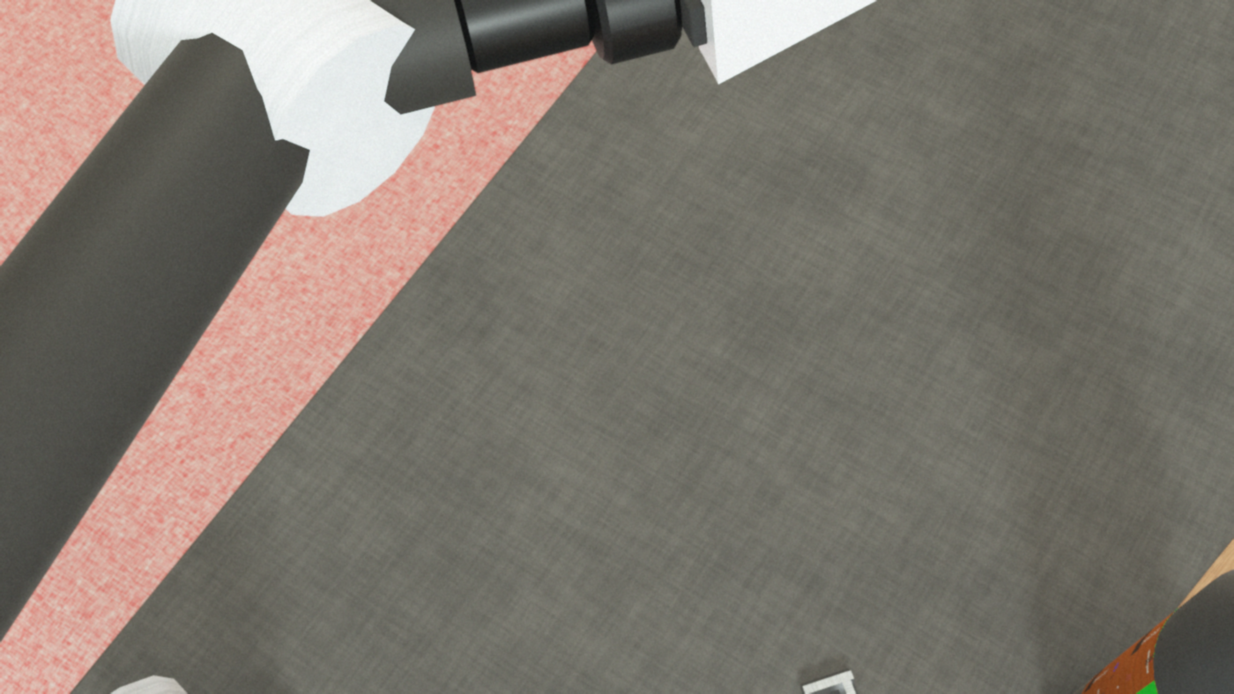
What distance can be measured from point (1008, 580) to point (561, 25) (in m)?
0.40

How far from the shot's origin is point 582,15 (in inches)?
20.67

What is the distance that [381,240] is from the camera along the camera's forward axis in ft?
5.61

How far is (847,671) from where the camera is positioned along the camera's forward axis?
0.71m

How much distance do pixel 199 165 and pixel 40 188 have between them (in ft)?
4.66

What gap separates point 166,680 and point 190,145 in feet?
0.85

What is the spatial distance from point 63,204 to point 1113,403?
0.58 meters

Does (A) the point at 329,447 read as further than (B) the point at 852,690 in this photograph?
Yes

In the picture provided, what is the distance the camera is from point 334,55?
48.0 cm

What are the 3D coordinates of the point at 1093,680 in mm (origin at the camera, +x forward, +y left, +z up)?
(660, -230, -161)

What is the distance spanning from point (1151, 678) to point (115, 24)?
488 millimetres

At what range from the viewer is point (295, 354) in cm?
163.5

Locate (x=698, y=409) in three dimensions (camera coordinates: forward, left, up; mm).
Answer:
(786, -47, -36)

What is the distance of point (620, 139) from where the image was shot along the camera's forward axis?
0.87 m

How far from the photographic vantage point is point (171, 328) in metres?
0.45

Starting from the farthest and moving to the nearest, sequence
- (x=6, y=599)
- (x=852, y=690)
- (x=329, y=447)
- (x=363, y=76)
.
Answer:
1. (x=329, y=447)
2. (x=852, y=690)
3. (x=363, y=76)
4. (x=6, y=599)

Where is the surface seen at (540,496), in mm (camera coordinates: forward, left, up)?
(761, 42, -83)

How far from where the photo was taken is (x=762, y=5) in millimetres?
506

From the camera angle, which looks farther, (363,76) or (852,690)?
(852,690)

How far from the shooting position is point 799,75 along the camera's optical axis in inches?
35.37

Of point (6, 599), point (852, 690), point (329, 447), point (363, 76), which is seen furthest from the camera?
point (329, 447)

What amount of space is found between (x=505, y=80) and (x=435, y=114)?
105 mm
